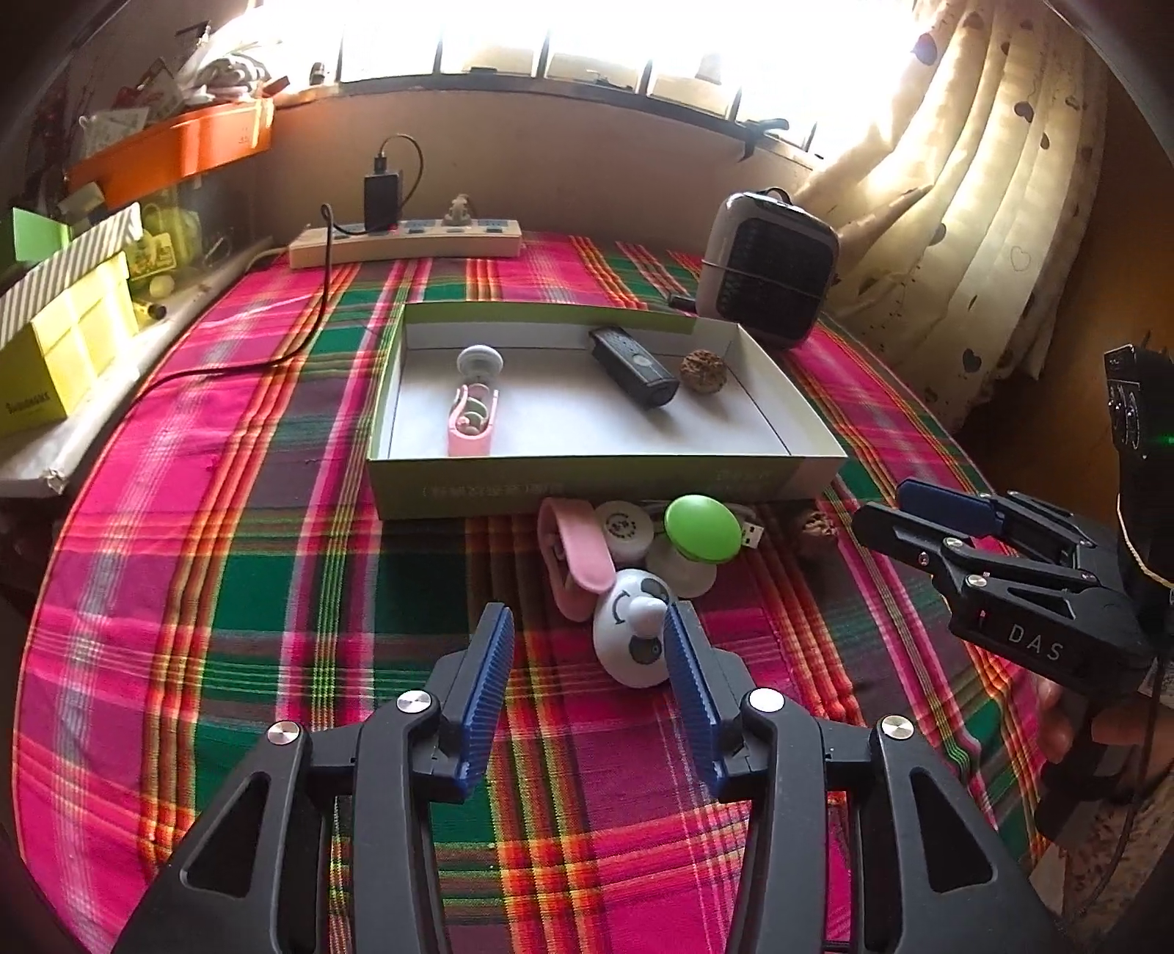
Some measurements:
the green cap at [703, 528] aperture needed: 3.3 cm.
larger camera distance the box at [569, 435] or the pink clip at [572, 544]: The box.
